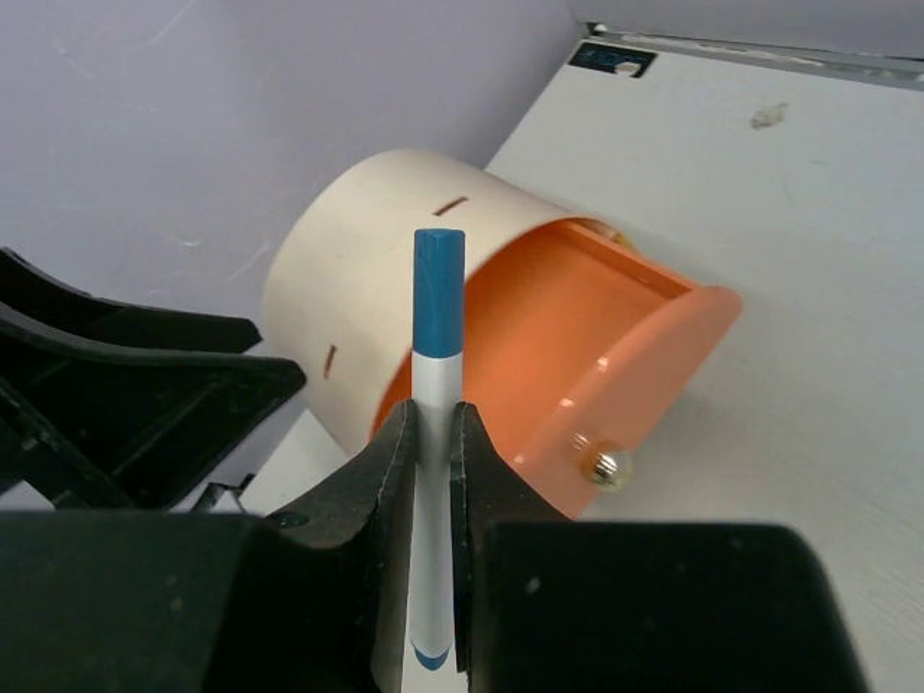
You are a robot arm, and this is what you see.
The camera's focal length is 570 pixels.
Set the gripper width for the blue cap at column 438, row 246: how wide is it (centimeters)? 1.2 centimeters
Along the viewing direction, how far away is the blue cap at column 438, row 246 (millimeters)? 135 millimeters
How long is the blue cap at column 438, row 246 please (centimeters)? 3.1 centimeters
